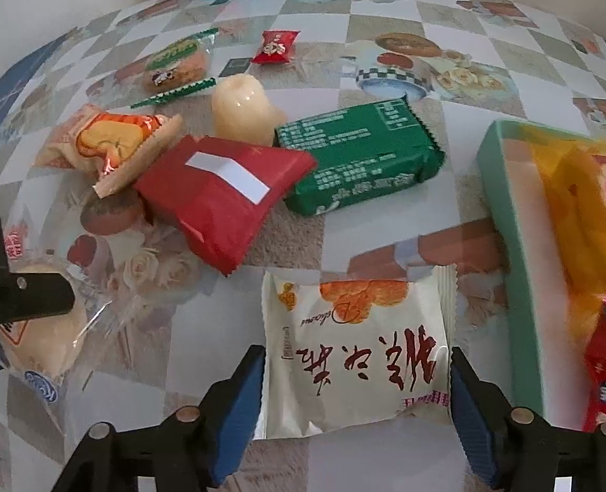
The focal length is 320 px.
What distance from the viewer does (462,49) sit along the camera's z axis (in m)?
0.211

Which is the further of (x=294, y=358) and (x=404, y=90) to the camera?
(x=404, y=90)

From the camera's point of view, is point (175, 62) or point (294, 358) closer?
point (294, 358)

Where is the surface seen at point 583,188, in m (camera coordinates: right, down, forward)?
(0.124, -0.029, 0.103)

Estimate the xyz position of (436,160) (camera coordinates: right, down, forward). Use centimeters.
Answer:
(6.2, -4.1, 14.0)

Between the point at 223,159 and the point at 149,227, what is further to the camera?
the point at 149,227

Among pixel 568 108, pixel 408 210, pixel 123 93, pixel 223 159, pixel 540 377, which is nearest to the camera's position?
pixel 540 377

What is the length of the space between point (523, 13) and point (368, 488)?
18.79 inches

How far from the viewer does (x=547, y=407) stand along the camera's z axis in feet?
0.332

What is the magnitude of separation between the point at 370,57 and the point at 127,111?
7.40 inches

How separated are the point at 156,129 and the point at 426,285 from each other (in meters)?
0.164

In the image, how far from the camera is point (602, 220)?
0.307 ft

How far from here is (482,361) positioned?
118 millimetres

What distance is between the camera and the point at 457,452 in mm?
103

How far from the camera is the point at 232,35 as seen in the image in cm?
23.9

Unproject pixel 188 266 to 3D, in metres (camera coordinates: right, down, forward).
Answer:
(-0.056, 0.009, 0.150)

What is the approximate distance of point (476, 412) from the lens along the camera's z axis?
6.7 centimetres

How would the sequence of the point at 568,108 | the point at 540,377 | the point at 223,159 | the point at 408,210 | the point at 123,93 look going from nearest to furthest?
the point at 540,377
the point at 223,159
the point at 408,210
the point at 568,108
the point at 123,93

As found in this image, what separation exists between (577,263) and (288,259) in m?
0.137

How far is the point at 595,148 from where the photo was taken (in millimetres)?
105

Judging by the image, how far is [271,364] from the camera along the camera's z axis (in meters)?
0.111

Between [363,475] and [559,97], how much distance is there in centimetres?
30.0

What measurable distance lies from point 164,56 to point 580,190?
0.279 m
